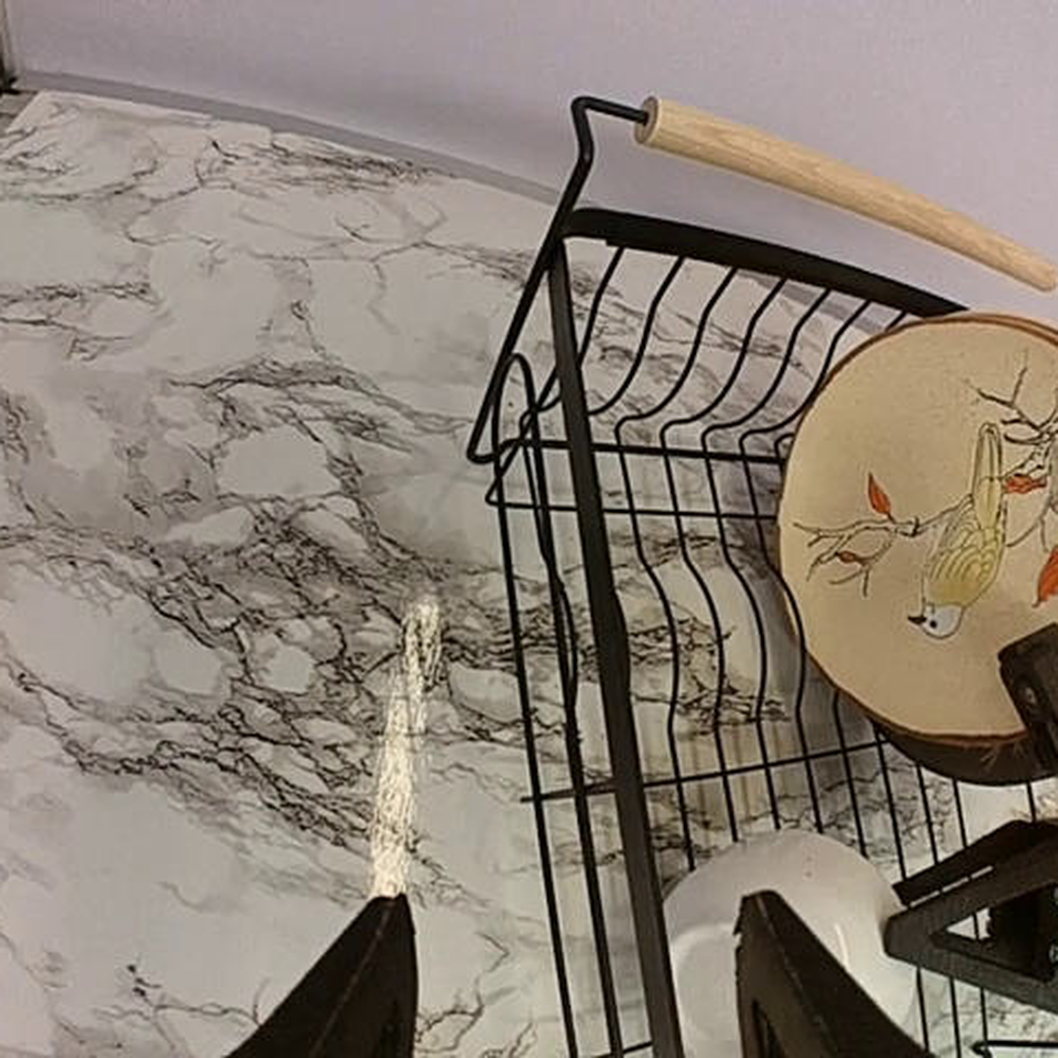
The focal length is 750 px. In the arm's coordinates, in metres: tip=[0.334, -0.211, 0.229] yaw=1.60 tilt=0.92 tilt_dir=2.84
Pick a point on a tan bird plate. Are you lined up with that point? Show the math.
Tan bird plate: at (979, 494)
Going straight down, the gripper lands at: (368, 882)
Offset right in the picture ≈ 0.229 m
Offset up in the picture ≈ 0.152 m
Picture right, in the arm's axes = (cos(yaw), sin(yaw)) = (cos(1.60), sin(1.60)) = (-0.029, 1.000)
Picture up, in the arm's axes = (-sin(yaw), cos(yaw)) = (-1.000, -0.029)
Move = offset right × picture right + offset up × picture up = 0.229 × (-0.029, 1.000) + 0.152 × (-1.000, -0.029) = (-0.159, 0.225) m
Target = tip + move = (0.334, -0.211) + (-0.159, 0.225) = (0.175, 0.014) m
Length of the move = √((-0.159)² + 0.225²) = 0.276 m
Lined up (within 0.02 m)? 0.276 ≥ 0.02, so no
